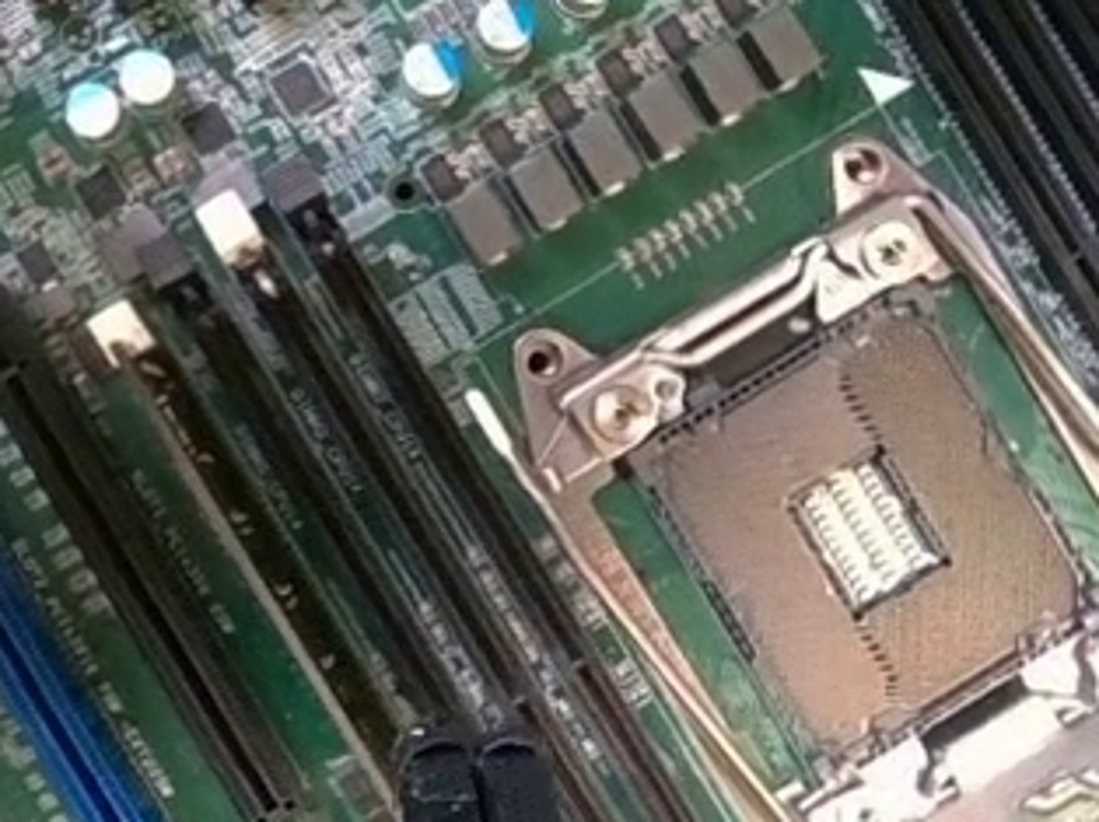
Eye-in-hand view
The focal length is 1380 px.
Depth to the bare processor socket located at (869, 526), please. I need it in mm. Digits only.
206
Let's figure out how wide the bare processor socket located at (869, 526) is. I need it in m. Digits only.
0.078
